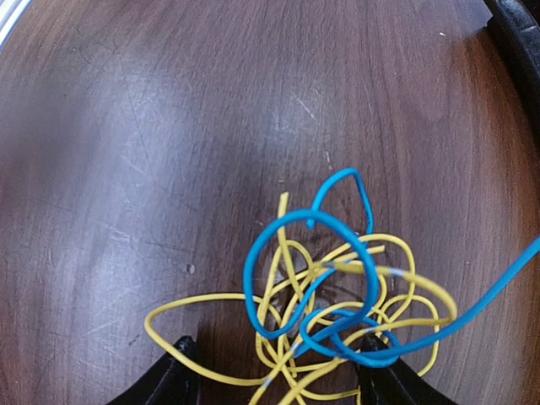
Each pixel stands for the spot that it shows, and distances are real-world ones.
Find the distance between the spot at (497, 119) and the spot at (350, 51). 0.103 metres.
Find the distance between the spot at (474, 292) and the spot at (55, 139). 0.213 metres.
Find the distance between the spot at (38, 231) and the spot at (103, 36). 0.104 metres.
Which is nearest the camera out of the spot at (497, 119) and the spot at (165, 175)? The spot at (165, 175).
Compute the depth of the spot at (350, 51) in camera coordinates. 0.129 metres.
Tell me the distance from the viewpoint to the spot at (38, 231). 0.096 metres.
